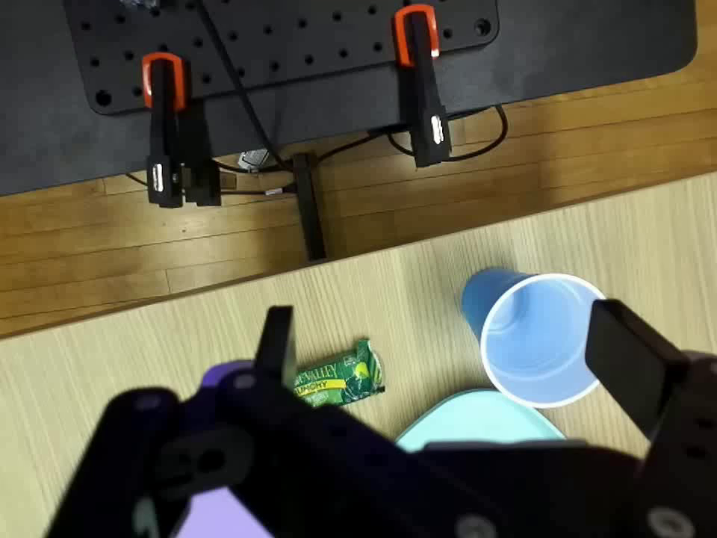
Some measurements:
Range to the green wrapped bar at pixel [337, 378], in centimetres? Around 46.1 centimetres.
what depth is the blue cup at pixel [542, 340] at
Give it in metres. Around 0.440 metres.
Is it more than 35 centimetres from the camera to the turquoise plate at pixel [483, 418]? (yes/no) Yes.
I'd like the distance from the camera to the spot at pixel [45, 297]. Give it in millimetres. Around 1198 millimetres.
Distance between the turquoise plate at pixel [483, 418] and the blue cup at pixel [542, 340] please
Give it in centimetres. Around 10.5 centimetres.
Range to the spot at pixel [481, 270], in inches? Around 18.7 inches.
